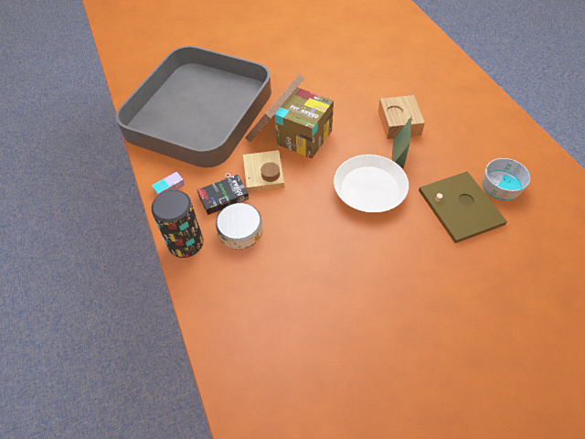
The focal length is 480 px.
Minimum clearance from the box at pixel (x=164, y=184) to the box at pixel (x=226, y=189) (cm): 4.0
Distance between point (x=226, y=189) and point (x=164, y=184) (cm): 12.4
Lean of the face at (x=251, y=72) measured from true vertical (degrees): 1
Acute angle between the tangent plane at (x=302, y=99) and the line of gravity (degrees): 90
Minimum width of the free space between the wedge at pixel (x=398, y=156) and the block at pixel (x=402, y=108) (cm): 0.7
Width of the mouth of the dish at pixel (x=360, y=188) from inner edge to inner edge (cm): 14.0
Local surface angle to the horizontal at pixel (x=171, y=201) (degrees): 0
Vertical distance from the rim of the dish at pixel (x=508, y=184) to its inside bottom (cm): 3.3
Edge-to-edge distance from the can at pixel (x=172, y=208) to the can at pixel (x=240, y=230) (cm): 2.7
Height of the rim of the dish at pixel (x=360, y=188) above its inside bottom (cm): 1.9
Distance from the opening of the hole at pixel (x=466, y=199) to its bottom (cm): 0.4
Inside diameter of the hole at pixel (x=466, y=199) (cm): 2.9
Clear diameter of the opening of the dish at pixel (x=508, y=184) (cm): 7.9
